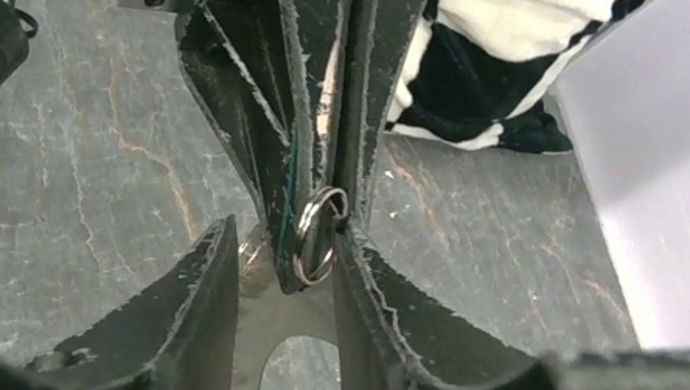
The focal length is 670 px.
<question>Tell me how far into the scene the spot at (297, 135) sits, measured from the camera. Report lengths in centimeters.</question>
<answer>15.7 centimeters</answer>
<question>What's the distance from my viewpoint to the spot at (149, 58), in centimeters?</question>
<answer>60.7 centimeters</answer>
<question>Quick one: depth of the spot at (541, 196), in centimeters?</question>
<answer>82.7 centimeters</answer>
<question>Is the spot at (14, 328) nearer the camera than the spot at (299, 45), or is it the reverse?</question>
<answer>the spot at (299, 45)</answer>
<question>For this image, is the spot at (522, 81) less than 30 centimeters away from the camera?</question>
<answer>no</answer>
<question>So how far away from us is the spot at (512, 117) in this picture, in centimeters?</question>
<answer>77.0 centimeters</answer>
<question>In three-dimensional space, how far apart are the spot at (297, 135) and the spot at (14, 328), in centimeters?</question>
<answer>37.4 centimeters</answer>
